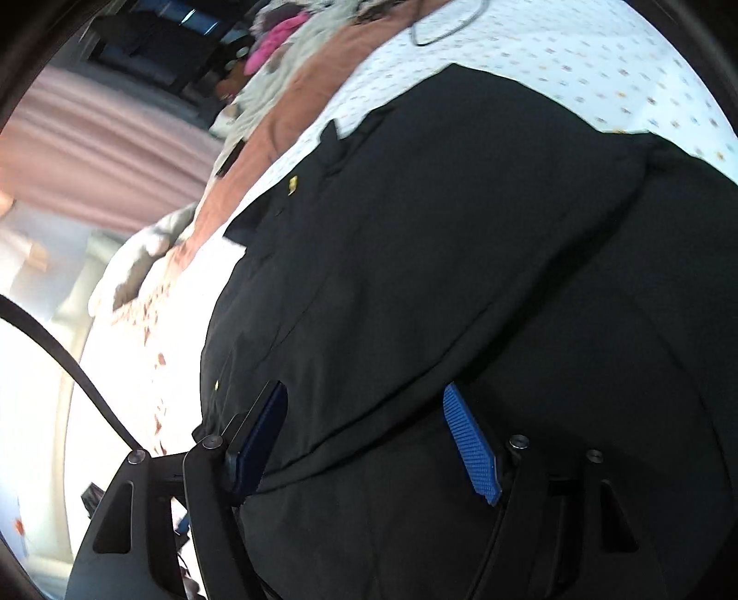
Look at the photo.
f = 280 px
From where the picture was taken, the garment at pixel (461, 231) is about 160 mm away.
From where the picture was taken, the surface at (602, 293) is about 99 mm away.
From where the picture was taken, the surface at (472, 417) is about 97 mm away.
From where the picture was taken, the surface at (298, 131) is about 455 mm away.
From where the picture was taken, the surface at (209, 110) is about 1194 mm away.
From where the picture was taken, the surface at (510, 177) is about 145 mm away.
